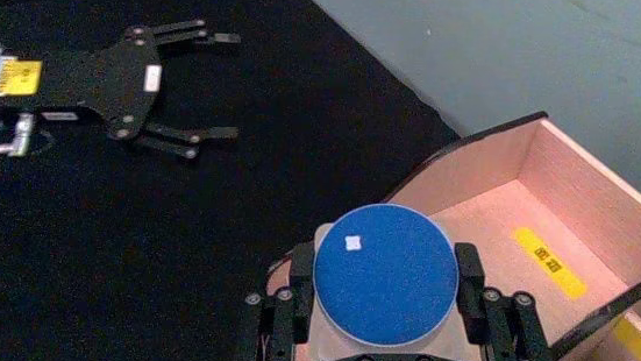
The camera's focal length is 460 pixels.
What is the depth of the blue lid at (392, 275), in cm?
14.8
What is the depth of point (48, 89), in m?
0.280
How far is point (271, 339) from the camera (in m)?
0.124
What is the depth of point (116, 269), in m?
0.337
